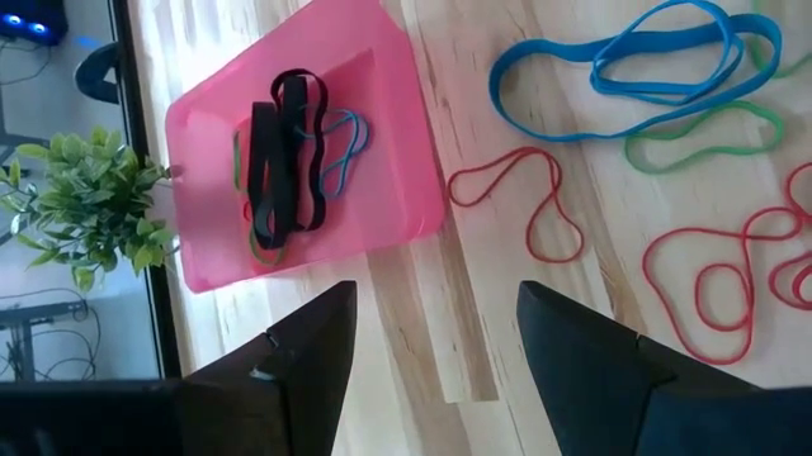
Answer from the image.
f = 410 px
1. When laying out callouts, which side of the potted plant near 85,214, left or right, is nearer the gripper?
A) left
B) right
B) right
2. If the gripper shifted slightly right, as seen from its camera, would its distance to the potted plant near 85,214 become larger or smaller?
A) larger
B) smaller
A) larger
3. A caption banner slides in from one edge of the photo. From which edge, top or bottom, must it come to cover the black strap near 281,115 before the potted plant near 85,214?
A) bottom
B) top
B) top
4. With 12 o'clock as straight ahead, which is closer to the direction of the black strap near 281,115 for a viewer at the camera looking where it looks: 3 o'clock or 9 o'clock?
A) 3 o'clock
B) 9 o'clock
B) 9 o'clock
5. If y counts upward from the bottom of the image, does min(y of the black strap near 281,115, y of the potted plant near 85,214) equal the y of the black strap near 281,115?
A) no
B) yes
A) no
